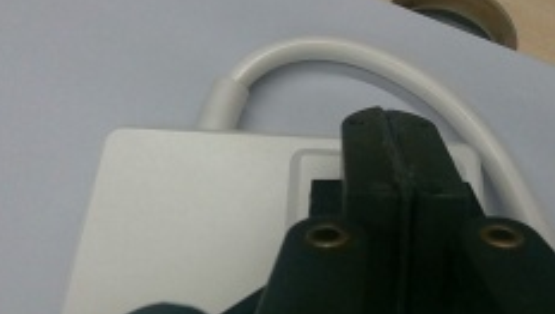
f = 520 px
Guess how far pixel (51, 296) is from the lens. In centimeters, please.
about 13.2 cm
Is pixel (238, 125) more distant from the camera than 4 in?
yes
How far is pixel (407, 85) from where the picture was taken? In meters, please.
about 0.142 m
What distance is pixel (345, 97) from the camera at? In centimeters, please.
about 14.9 cm
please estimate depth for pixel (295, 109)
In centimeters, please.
about 14.8 cm
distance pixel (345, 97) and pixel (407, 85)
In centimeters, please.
about 1.8 cm
